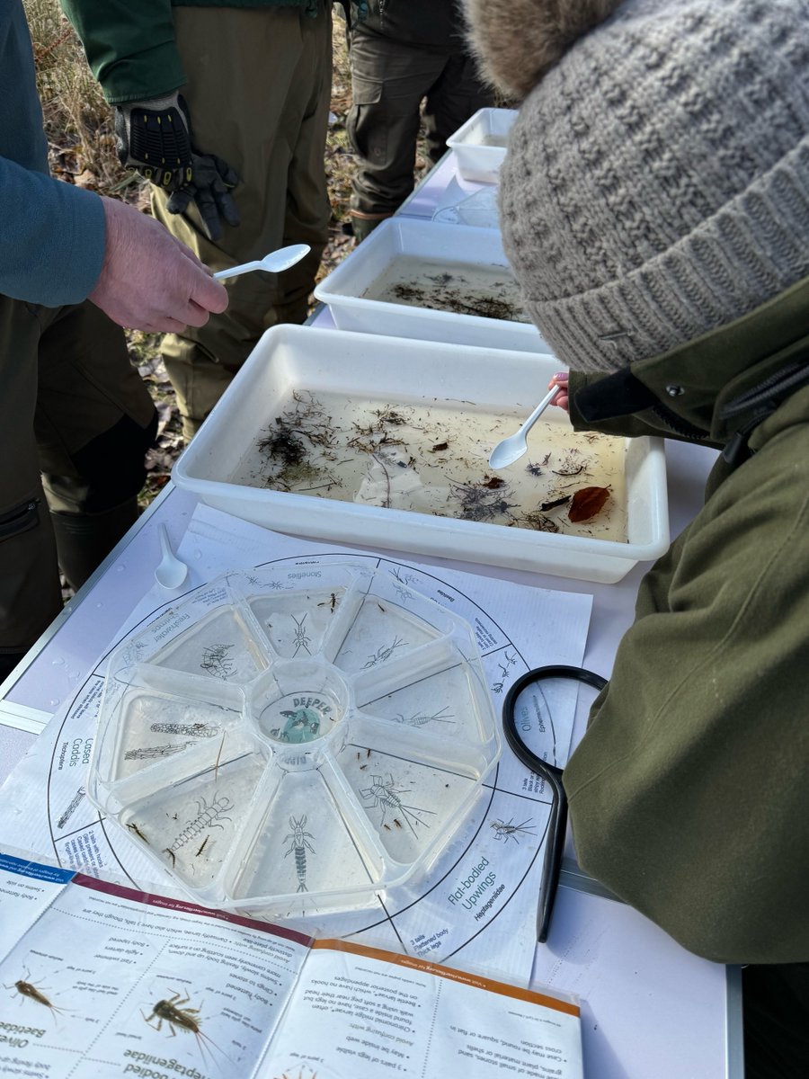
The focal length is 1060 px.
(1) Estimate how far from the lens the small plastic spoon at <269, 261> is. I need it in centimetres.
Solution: I'd say 105.4 centimetres.
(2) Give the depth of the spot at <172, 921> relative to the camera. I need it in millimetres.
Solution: I'd say 697 millimetres.
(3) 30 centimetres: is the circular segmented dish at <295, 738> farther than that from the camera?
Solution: Yes.
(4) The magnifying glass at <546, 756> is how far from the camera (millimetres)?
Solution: 783 millimetres or so.
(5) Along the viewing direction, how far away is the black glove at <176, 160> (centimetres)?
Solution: 129.7 centimetres.
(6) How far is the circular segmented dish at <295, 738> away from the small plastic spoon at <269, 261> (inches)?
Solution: 20.0 inches or so.
